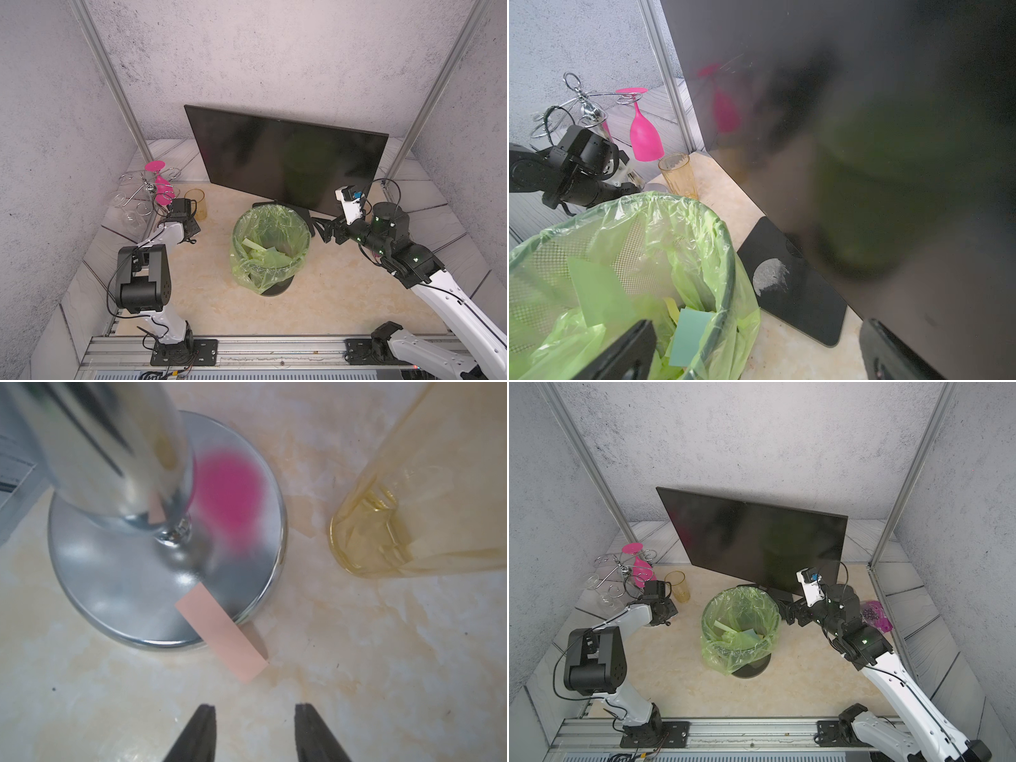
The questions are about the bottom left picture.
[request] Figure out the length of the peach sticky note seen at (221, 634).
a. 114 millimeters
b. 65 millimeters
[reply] b
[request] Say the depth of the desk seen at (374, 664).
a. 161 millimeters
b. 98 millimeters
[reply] a
